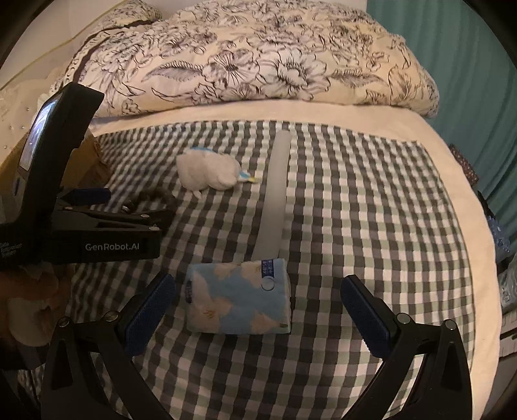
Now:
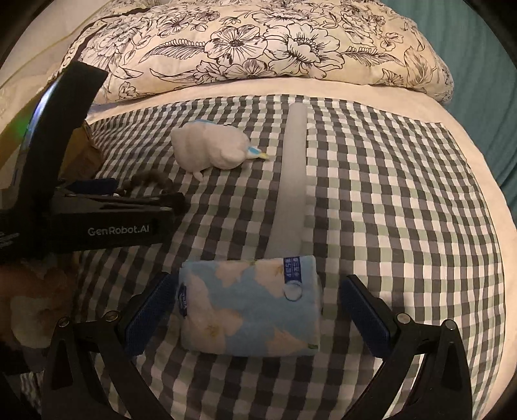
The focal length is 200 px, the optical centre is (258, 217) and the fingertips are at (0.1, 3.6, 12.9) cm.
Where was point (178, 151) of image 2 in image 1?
[182, 174]
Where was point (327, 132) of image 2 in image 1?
[307, 157]
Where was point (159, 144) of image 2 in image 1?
[162, 163]
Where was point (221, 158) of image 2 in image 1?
[218, 182]
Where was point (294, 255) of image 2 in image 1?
[270, 258]
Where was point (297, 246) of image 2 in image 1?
[275, 253]
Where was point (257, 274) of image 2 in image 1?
[242, 272]
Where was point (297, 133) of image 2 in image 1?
[280, 159]
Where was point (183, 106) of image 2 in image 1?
[182, 127]
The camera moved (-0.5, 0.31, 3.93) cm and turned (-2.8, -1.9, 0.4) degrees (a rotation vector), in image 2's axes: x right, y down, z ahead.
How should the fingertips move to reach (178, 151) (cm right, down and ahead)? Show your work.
In image 1: (182, 174)
Lens distortion: too large to triangulate
Depth ≈ 15.3 cm
Right of the camera ≈ -6.8 cm
Down from the camera ≈ -5.6 cm
From the fingertips = (right, down, depth) − fingertips = (-6.8, -5.6, 15.3) − (0.1, 3.6, 12.9) = (-6.9, -9.2, 2.4) cm
Is that point where the fingertips would close? no
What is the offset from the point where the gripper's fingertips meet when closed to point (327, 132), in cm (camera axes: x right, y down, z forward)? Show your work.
In image 1: (307, 157)
Lens distortion: too large to triangulate
Depth ≈ 18.1 cm
Right of the camera ≈ 7.0 cm
Down from the camera ≈ -8.6 cm
From the fingertips = (right, down, depth) − fingertips = (7.0, -8.6, 18.1) − (0.1, 3.6, 12.9) = (6.9, -12.2, 5.2) cm
Is that point where the fingertips would close? no
